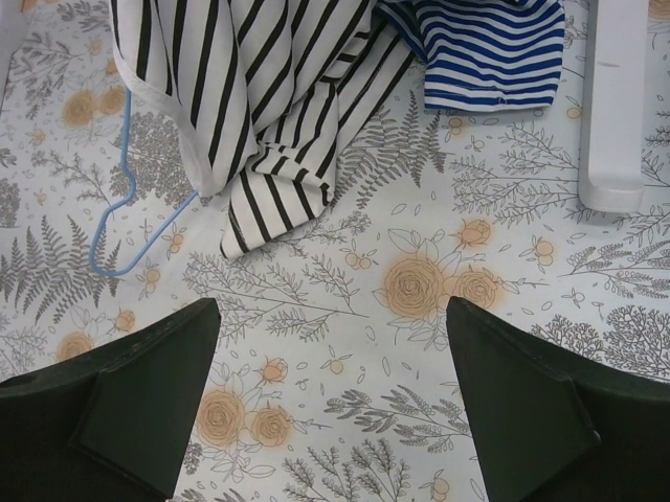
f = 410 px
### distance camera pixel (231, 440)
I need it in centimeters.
29.7 centimeters

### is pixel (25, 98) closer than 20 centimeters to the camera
No

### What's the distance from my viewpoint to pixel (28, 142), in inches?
16.1 inches

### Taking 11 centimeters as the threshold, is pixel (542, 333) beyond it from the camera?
Yes

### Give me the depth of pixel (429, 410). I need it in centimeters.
26.7 centimeters

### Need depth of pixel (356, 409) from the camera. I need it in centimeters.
27.9 centimeters

